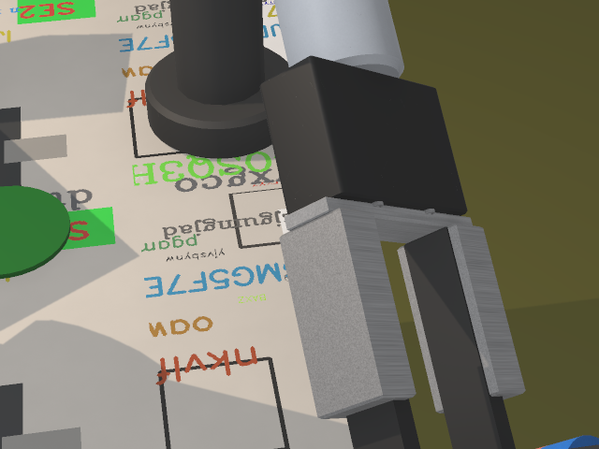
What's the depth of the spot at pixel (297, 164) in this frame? ~51.4 centimetres
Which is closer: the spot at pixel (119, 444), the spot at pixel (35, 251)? the spot at pixel (119, 444)
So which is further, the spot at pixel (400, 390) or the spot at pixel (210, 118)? the spot at pixel (210, 118)
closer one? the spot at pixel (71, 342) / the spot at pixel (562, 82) the spot at pixel (71, 342)
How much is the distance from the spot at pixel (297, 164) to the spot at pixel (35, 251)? ~44.7 centimetres
